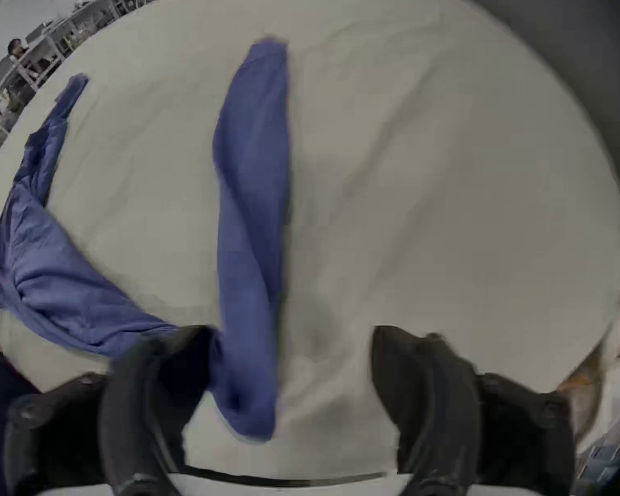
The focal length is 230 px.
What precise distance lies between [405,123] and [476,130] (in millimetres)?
86

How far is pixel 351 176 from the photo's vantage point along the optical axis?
16.5 centimetres

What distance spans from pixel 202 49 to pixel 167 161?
0.717 ft

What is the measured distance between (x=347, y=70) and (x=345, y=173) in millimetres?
138

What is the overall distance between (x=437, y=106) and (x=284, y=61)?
177 mm

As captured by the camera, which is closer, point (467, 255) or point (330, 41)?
point (467, 255)

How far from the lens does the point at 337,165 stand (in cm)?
16.7

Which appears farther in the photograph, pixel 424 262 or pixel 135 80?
pixel 135 80

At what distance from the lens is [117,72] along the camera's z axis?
237 mm

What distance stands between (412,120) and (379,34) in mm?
192

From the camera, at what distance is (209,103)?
0.188 metres

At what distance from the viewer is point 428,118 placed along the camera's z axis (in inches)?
7.09

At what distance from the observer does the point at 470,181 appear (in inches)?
6.49

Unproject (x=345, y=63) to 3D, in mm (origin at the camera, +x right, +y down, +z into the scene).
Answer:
(45, -205, 201)

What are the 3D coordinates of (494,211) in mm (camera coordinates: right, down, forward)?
(161, -27, 159)

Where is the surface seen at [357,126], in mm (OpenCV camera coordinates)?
(42, -102, 176)

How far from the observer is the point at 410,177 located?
16.5 centimetres

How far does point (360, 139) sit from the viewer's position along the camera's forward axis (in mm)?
172

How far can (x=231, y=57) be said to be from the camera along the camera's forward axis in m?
0.212

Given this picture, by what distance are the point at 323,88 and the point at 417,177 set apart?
0.409ft
